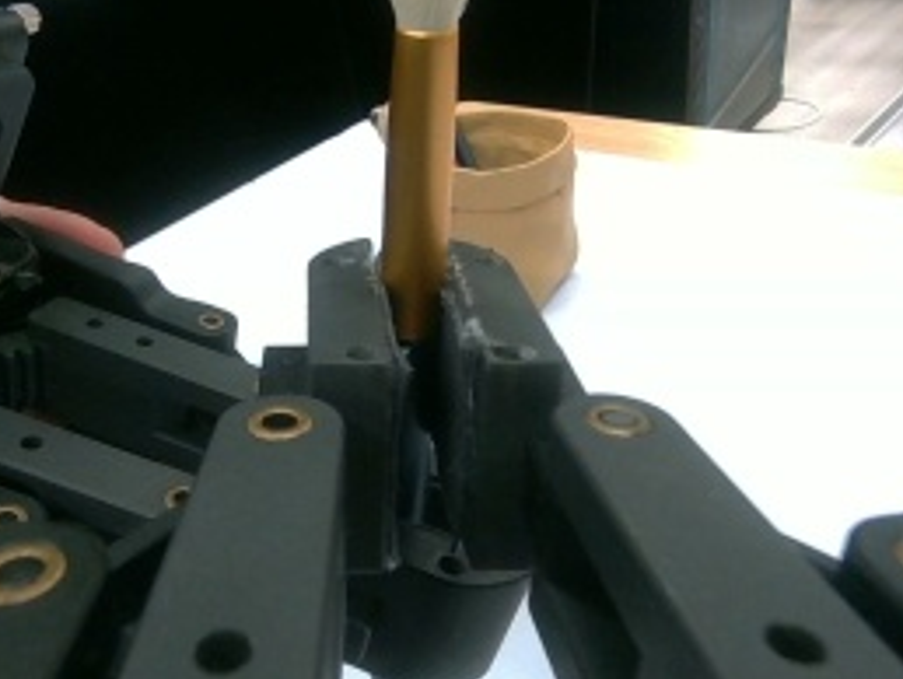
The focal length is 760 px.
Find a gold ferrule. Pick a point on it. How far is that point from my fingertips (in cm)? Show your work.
Where the fingertips would meet: pixel (409, 372), depth ~ 11.2 cm
Gold ferrule: pixel (425, 57), depth ~ 8.9 cm
Ahead = object depth - fingertip depth = 8.9 - 11.2 = -2.3 cm
Right of the fingertips ~ 0.0 cm
Down from the fingertips ~ -3.8 cm
Total distance = sqrt(ahead**2 + right**2 + down**2) = sqrt((-2.3)**2 + 0.0**2 + (-3.8)**2) = 4.4 cm
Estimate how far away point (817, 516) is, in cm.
23.8
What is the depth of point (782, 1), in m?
1.783
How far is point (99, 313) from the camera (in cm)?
13.6
